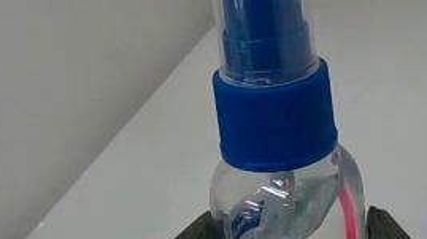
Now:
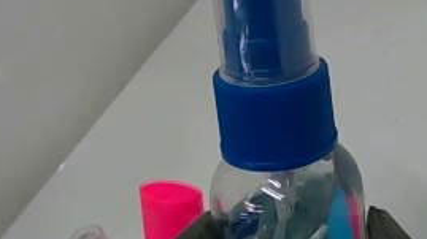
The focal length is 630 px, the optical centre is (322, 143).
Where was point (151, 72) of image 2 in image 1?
[130, 135]
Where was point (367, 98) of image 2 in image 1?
hidden
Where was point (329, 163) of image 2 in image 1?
moved
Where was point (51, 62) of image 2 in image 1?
[33, 124]
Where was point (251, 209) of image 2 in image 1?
moved
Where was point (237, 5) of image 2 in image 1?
moved
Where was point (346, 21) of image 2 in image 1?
hidden
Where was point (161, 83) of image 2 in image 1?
[140, 146]
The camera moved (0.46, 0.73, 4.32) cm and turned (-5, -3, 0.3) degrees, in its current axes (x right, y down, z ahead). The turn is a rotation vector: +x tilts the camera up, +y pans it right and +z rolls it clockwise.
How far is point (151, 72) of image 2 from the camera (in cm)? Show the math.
Same point in image 1: (130, 135)
Lens distortion: small
Without the rotation = (130, 135) rotated by (5, 3, -0.3) degrees = (165, 81)
Disparity in x = 165 - 151 = 14 px
Pixels from centre = 165 - 322 = -157 px
Depth = (focal length * move right - pixels from centre * move ahead) / disparity = (630 * 0.46 - (-157) * 4.32) / 14 = (289.8 - (-678.24)) / 14 = 968.04 / 14 = 69.1 cm
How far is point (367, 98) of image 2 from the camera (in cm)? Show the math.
Same point in image 1: hidden, so can't triangulate
Estimated depth ~ 39.3 cm
